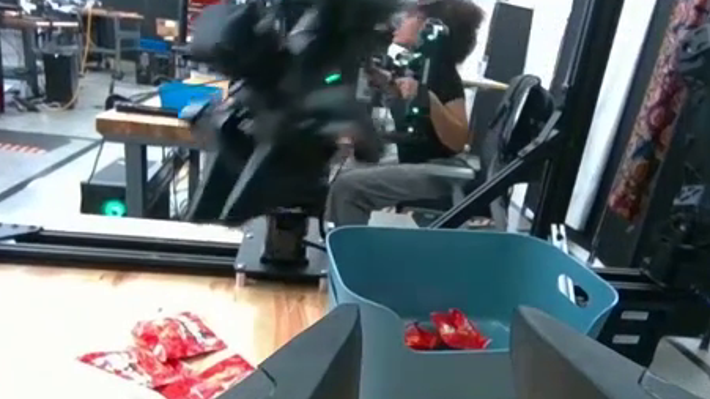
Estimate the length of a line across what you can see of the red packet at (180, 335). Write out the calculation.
True size ≈ 7.1 cm
Edges: (138, 344), (210, 329)
Size in pixels = sqrt((210 - 138)^2 + (344 - 329)^2) = 74 px
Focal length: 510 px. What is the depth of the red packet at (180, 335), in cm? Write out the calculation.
Depth = focal length * true size / size in pixels = 510 * 7.1 / 74 = 48.9 cm
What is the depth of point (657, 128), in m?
2.504
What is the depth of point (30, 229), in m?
0.676
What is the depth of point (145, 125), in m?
1.592
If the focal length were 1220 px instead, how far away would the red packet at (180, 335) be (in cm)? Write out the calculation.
Depth = focal length * true size / size in pixels = 1220 * 7.1 / 74 = 117.1 cm
